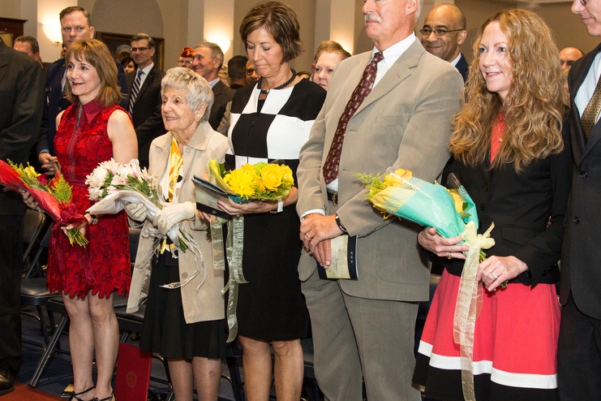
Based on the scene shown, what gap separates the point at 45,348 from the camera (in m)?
4.69

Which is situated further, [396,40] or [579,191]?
[396,40]

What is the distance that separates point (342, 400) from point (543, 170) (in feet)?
3.72

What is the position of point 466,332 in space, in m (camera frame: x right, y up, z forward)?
(0.48, -0.38, 2.34)

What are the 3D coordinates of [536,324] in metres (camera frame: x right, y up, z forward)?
(0.70, -0.37, 2.39)

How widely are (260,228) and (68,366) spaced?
2.14 m

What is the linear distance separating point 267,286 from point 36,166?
13.0 feet

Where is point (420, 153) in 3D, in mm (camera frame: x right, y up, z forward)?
(388, 151, 2589)

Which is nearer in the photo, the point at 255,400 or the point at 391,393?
the point at 391,393

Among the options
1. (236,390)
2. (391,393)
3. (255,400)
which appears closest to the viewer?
(391,393)

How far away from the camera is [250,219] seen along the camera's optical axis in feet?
10.4

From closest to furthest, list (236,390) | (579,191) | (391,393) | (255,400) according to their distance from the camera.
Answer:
(579,191) → (391,393) → (255,400) → (236,390)

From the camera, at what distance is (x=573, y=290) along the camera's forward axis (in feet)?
7.42

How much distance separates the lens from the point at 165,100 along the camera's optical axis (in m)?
3.47

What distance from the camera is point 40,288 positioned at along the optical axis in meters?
4.42

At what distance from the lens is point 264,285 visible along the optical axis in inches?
122

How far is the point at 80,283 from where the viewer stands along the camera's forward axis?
12.1 ft

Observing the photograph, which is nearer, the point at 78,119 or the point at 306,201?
the point at 306,201

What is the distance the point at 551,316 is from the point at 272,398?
7.02ft

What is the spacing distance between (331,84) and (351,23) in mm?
12197

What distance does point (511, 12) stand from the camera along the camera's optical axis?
245 cm

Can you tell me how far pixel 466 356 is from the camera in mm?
2373

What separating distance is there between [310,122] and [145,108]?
3.72m
